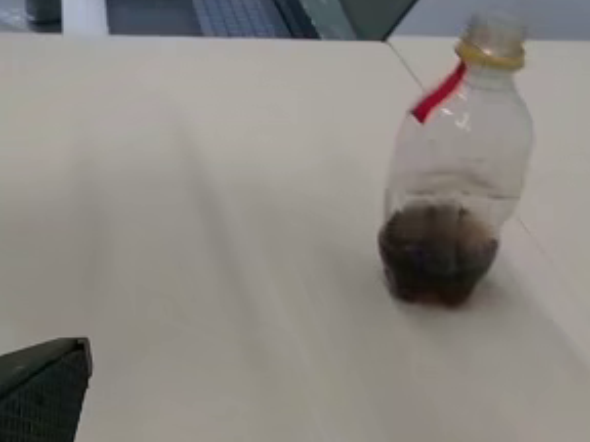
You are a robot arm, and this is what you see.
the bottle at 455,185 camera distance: 399 mm.
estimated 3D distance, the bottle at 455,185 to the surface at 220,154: 191 mm.
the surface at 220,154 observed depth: 538 mm.
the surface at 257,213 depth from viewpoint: 489 mm.
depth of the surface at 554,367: 415 mm.
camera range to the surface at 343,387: 383 mm.
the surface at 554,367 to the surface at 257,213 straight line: 192 mm.
